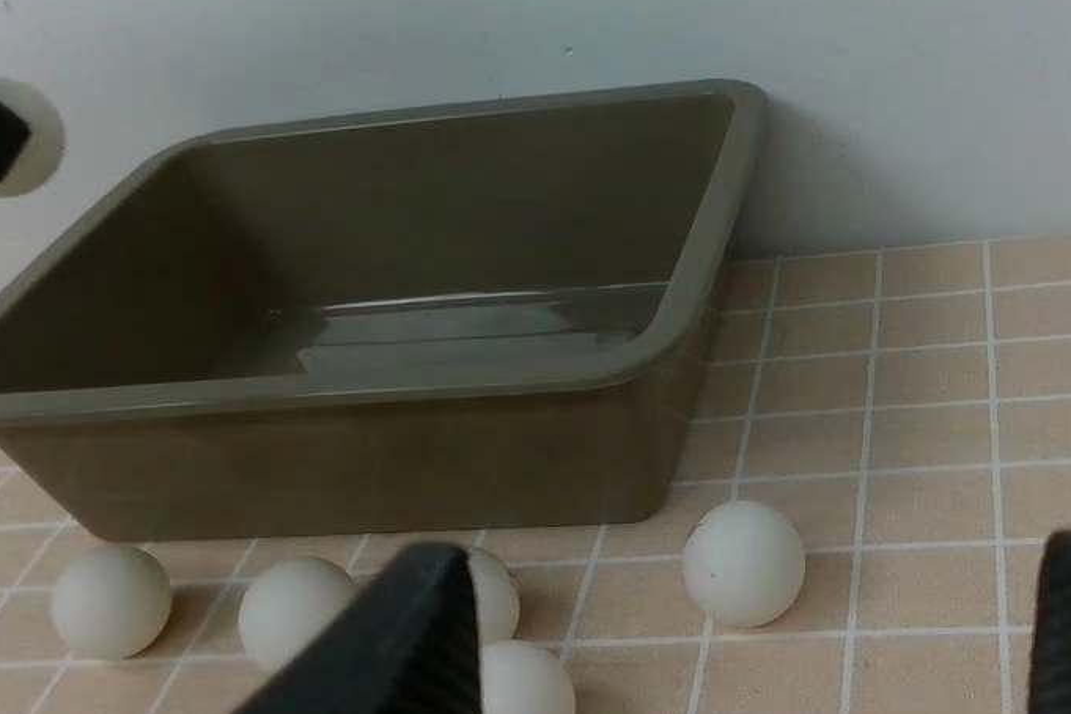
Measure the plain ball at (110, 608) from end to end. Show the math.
Physical span ≈ 4.0 cm
Edges: (110, 544), (110, 659)
Span in the image = 659 − 544 = 115 px
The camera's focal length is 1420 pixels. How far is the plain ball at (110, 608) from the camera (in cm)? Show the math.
Depth = focal length × physical span / span in the image = 1420 × 4.0 / 115 = 49.4 cm
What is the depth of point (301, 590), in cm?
47.4
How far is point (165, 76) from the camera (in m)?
0.695
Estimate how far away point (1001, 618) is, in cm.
45.0
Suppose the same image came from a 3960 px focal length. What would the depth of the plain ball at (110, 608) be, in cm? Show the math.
Depth = focal length × physical span / span in the image = 3960 × 4.0 / 115 = 137.7 cm
